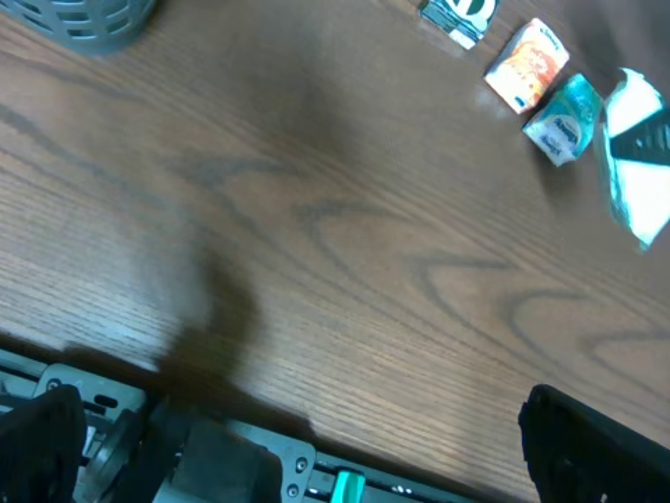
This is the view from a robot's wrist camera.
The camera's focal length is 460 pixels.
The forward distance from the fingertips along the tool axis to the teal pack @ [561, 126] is 14 in.
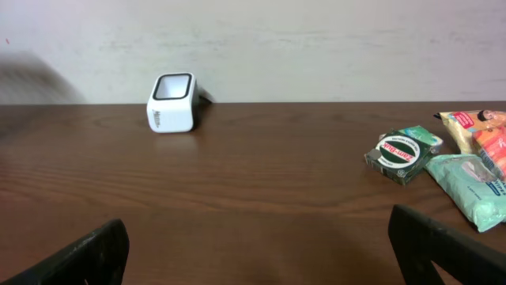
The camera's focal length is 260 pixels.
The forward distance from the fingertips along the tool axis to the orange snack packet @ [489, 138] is 9 in.
